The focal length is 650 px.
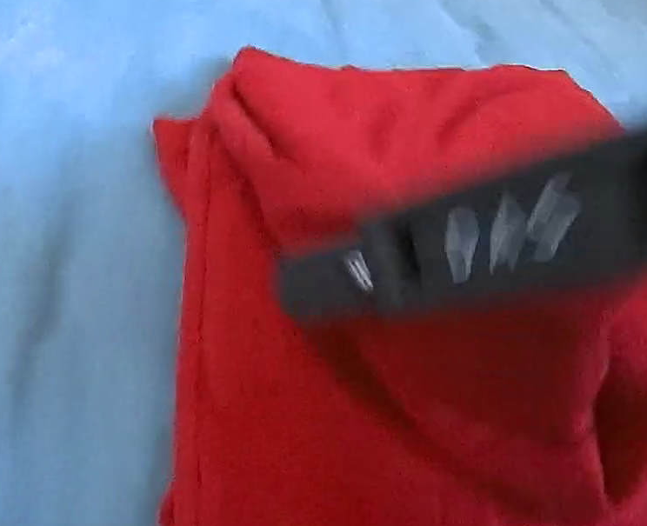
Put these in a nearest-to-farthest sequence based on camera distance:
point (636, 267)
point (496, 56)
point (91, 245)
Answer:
point (636, 267) → point (91, 245) → point (496, 56)

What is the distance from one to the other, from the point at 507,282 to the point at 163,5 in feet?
1.109

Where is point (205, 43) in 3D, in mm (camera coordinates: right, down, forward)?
(-60, -120, 332)

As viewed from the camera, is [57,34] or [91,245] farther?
[57,34]

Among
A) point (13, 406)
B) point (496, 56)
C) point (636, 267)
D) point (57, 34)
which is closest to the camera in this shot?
point (636, 267)

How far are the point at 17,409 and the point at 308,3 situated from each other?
0.337 m

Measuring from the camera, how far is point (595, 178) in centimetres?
8.2

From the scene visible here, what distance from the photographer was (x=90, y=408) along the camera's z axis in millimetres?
161

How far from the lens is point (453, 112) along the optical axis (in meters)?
0.306

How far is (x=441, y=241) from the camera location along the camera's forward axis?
0.099 meters

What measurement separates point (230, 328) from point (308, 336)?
0.023 metres

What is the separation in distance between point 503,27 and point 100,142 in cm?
34.5

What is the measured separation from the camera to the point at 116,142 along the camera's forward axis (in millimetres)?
248

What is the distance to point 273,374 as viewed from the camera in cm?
17.9

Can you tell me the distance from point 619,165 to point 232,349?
0.413 ft

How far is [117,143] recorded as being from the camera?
24.7 cm

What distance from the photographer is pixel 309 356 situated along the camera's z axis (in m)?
0.185

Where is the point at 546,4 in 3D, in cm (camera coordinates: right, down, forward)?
(20.6, -25.2, 55.8)

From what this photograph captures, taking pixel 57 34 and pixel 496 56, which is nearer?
pixel 57 34

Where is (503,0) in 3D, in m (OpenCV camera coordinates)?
(0.155, -0.237, 0.526)

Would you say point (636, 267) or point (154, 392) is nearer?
point (636, 267)

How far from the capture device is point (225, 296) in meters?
0.194
